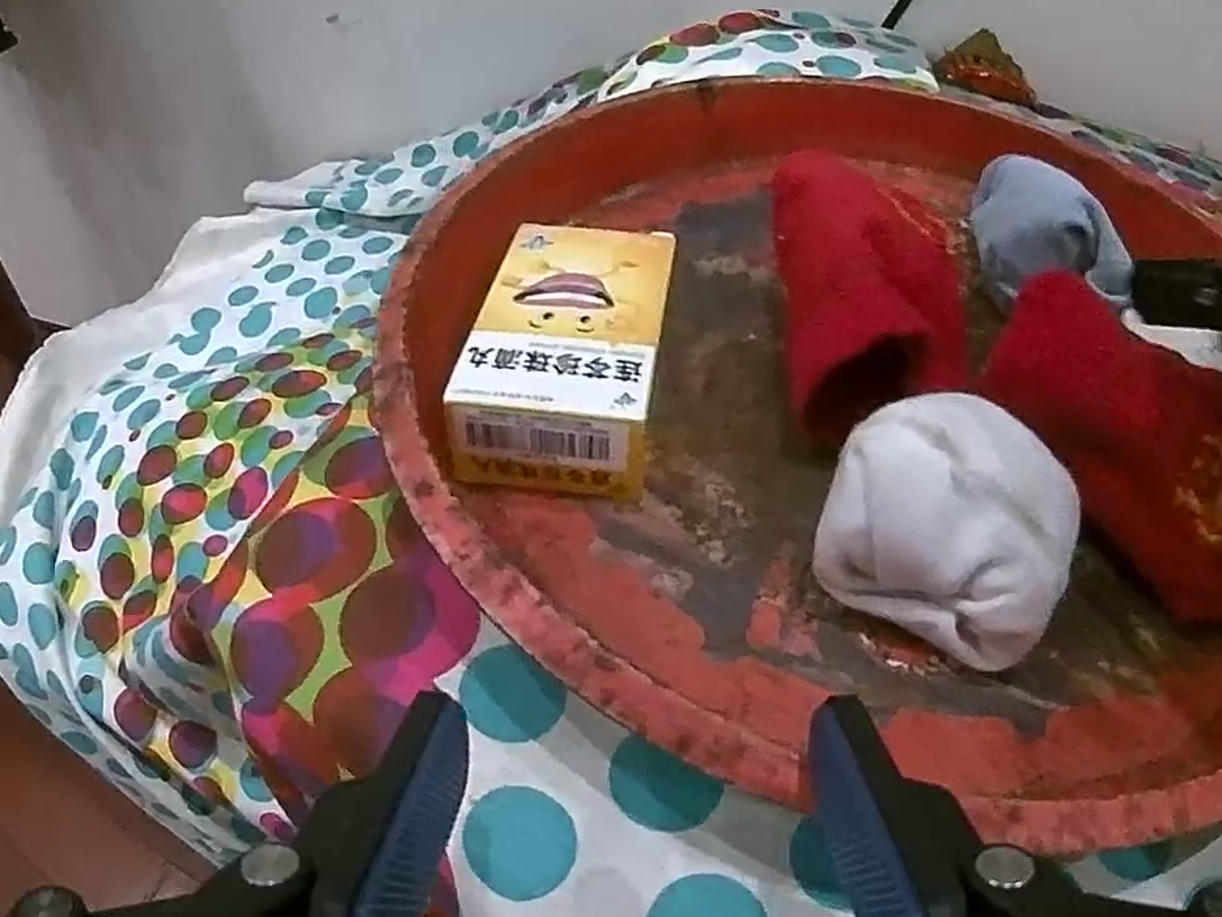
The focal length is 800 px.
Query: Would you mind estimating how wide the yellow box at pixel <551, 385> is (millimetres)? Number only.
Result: 50
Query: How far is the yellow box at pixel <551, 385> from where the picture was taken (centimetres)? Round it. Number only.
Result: 20
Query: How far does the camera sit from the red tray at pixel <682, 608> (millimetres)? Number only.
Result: 189
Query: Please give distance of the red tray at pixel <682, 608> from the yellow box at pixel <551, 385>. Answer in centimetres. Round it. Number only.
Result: 6
